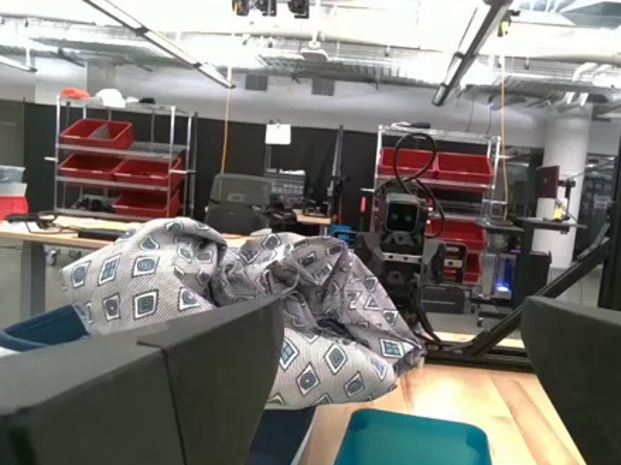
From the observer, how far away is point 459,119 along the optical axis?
15.641ft

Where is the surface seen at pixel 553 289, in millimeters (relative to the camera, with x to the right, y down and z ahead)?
(396, 92, 699)

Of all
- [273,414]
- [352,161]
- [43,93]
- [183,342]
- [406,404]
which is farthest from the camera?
[43,93]

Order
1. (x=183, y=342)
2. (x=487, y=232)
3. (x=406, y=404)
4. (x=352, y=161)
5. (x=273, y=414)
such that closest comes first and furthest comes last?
(x=183, y=342), (x=273, y=414), (x=406, y=404), (x=487, y=232), (x=352, y=161)

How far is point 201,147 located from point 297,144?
97.9 cm

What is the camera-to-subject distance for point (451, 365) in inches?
29.25

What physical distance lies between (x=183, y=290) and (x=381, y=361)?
0.16m

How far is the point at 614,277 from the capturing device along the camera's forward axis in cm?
67.4

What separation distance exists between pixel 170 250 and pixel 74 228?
2197 mm

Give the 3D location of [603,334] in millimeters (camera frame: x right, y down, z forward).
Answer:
(48, 17, 69)

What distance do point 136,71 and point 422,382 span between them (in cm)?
541.7

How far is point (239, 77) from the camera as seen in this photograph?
16.819 ft

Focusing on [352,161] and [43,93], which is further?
[43,93]

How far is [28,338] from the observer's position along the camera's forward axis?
0.47 metres

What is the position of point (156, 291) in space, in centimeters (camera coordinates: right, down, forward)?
(-10.7, 4.2, 33.7)

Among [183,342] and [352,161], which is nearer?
[183,342]

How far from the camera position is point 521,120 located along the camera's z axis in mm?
4637

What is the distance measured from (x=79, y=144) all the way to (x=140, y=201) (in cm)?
81.3

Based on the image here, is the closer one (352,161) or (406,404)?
(406,404)

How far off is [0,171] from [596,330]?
2815mm

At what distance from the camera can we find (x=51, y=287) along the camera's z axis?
9.472ft

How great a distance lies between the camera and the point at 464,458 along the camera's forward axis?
406 millimetres

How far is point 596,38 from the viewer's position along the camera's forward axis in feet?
12.68
